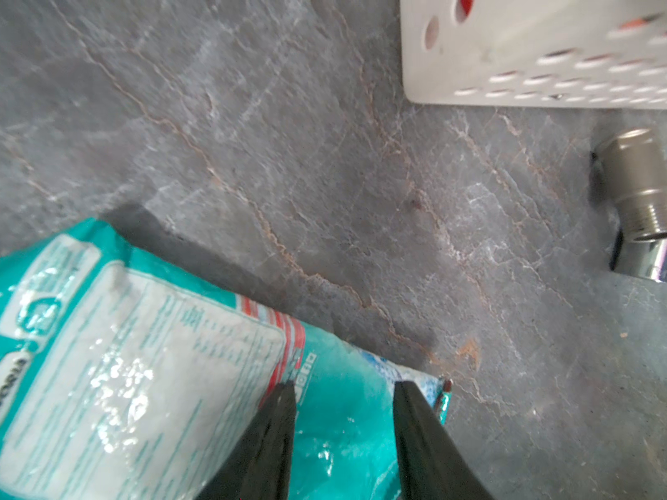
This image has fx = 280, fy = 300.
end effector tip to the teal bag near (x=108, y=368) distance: 7 cm
